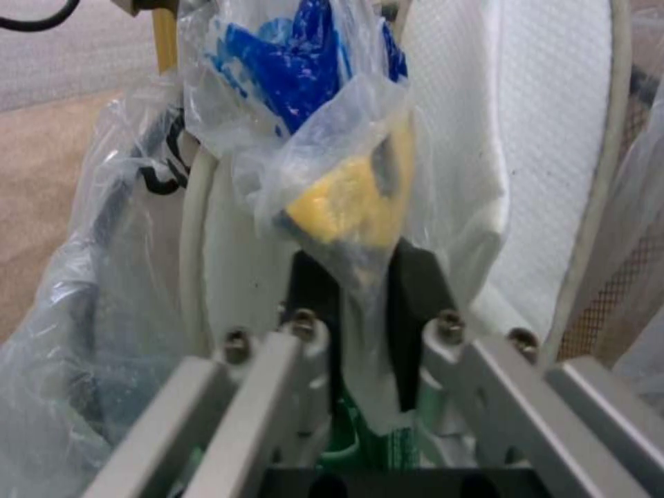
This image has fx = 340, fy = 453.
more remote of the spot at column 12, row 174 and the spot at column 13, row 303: the spot at column 12, row 174
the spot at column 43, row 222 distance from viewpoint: 635mm
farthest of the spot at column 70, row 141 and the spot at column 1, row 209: the spot at column 70, row 141
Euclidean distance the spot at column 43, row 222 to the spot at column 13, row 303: 167mm
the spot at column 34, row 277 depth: 551mm
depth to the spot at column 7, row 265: 557mm
